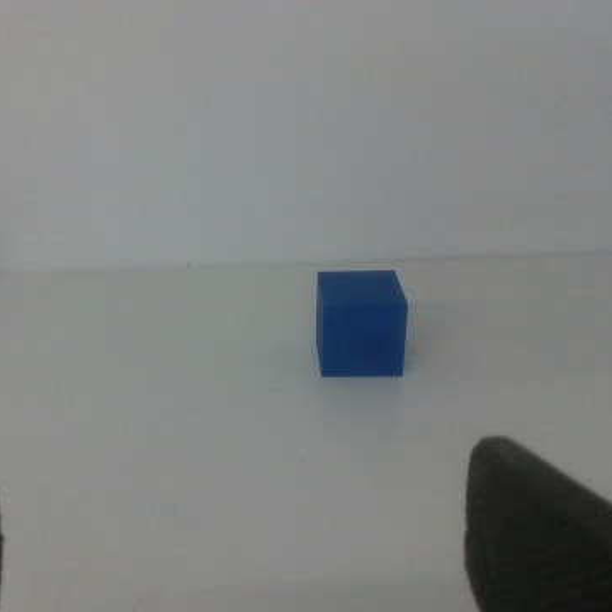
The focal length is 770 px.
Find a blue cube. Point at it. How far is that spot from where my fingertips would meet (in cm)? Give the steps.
Where the fingertips would meet: at (246, 494), depth ≈ 11.9 cm
Blue cube: at (362, 322), depth ≈ 46.4 cm
Ahead = object depth - fingertip depth = 46.4 - 11.9 = 34.5 cm
Right of the fingertips ≈ 8.1 cm
Down from the fingertips ≈ -2.1 cm
Total distance = sqrt(ahead^2 + right^2 + down^2) = sqrt(34.5^2 + 8.1^2 + (-2.1)^2) = 35.5 cm
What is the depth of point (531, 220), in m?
0.619
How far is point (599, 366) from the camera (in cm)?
47.6
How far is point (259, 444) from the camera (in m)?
0.428
